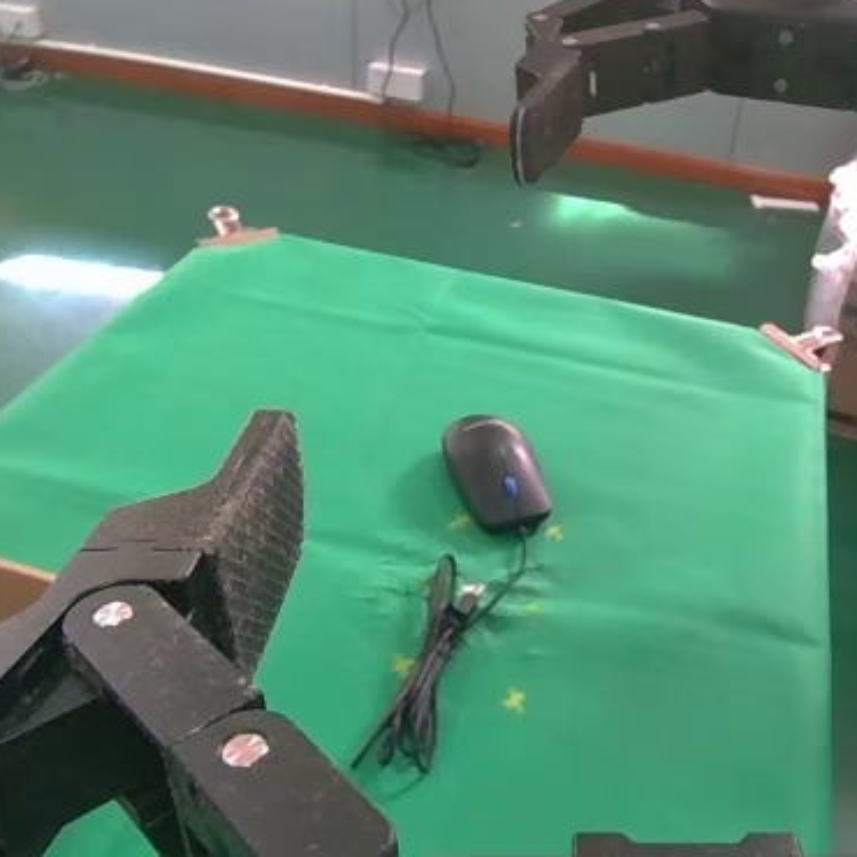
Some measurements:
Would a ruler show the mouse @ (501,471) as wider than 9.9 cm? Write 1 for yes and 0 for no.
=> 0
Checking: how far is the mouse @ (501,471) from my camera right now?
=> 69.8 cm
